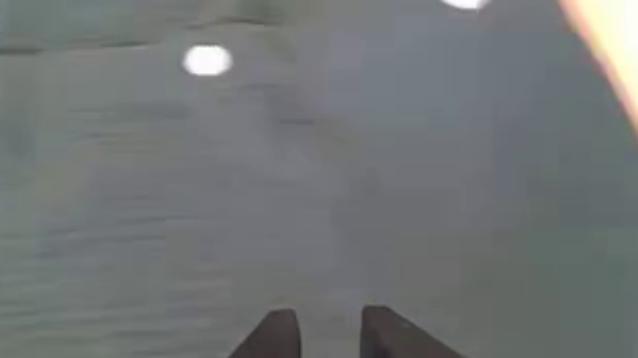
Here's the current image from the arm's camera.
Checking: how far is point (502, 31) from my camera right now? 27.1 cm
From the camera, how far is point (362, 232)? 22.7 cm
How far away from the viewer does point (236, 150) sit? 24.5 cm
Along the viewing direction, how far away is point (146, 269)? 22.1 cm
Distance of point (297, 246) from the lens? 22.4 cm
